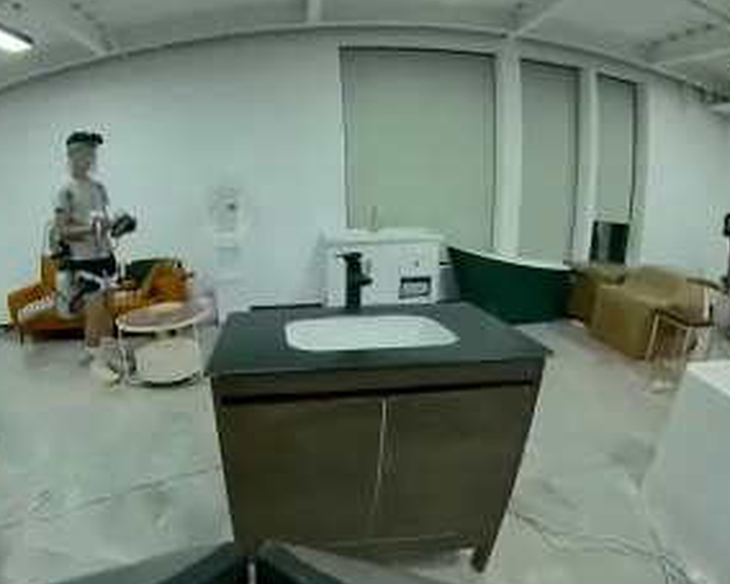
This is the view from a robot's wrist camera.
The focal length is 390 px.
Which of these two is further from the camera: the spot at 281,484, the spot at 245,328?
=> The spot at 245,328.
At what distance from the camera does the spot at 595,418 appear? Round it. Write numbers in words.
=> Eighty inches.
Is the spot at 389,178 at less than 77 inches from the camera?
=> Nope.
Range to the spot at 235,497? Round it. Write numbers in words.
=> Thirty-two inches.
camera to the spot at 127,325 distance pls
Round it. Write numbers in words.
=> Seventy-nine inches.
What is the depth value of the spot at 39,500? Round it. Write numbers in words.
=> Forty-two inches.
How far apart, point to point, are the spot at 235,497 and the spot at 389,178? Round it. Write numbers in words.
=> One hundred thirty-three inches.
